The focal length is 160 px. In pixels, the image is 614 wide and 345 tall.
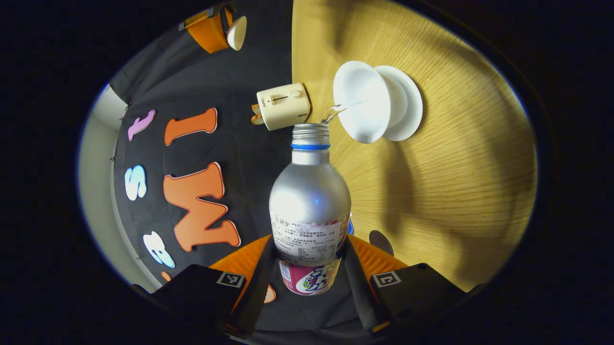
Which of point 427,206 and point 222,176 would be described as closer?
point 427,206

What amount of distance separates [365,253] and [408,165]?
4.48 inches

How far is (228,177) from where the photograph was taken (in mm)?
449

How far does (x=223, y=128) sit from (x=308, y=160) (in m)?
0.54

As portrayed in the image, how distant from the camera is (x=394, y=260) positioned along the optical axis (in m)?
0.08

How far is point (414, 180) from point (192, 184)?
57.4 cm

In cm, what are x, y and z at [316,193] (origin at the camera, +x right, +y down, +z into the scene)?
(0.5, 1.2, 8.6)

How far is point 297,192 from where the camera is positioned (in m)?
0.09

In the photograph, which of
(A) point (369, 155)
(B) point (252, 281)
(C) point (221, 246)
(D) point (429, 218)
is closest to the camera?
(B) point (252, 281)

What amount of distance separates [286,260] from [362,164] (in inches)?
8.05

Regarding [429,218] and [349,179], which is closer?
[429,218]

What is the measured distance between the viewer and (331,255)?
9.6 centimetres

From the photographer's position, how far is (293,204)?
0.282 ft

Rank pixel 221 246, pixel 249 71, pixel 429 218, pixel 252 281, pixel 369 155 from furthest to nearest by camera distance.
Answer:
pixel 249 71, pixel 221 246, pixel 369 155, pixel 429 218, pixel 252 281

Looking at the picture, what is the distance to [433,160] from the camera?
0.342ft

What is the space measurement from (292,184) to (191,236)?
52.9 cm

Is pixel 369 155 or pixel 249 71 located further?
pixel 249 71

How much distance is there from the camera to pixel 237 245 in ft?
1.30

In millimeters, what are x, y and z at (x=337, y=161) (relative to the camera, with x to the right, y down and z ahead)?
(72, -36, 353)

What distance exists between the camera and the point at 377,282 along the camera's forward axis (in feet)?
0.18

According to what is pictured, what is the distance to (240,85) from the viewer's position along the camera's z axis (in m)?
0.49

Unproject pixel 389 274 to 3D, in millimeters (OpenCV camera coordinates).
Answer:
(47, 64, 60)

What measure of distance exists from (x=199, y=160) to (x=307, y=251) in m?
0.53
